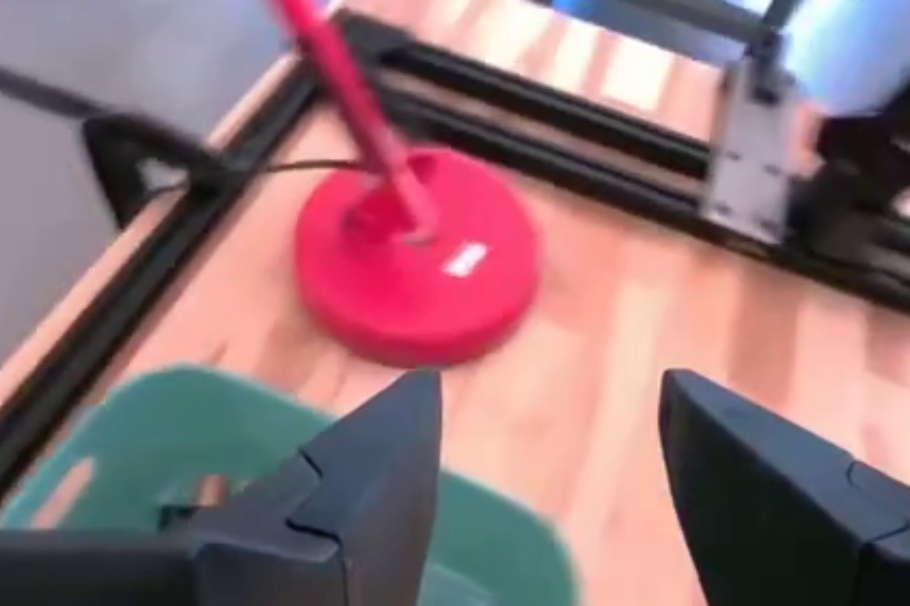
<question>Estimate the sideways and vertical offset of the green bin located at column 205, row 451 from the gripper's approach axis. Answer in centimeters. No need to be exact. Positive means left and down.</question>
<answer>14, 12</answer>
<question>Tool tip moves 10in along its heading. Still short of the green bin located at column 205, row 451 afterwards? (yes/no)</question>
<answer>No</answer>
